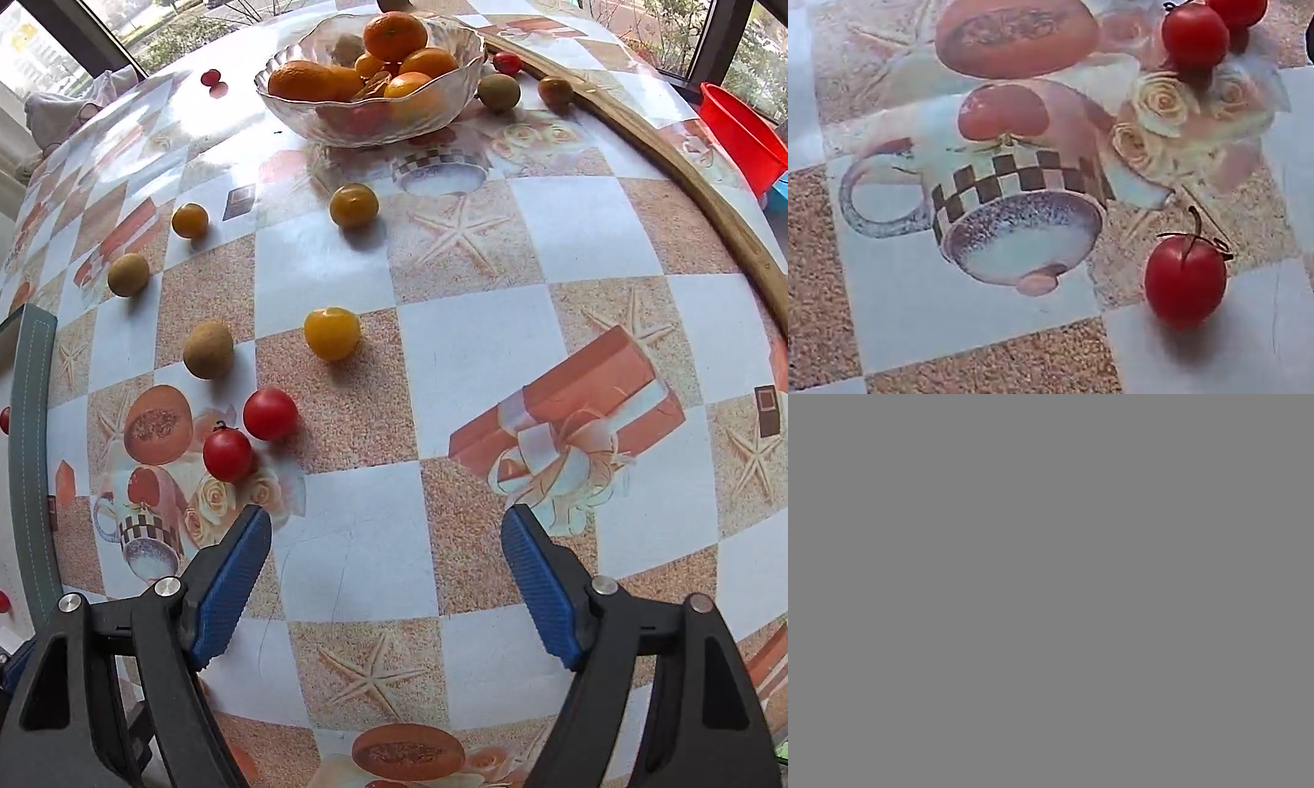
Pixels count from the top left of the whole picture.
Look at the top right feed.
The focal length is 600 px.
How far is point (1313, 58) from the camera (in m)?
0.150
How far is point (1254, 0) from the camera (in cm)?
17.4
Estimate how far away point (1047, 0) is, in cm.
18.7
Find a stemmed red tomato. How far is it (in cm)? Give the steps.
Position in the image: (1185, 277)
Edges: (1185, 234), (1185, 329)
Apparent size = 329 − 234 = 95 px
Real size ≈ 2.4 cm
Distance from the camera = focal length × real size / apparent size = 600 × 2.4 / 95 = 15.2 cm
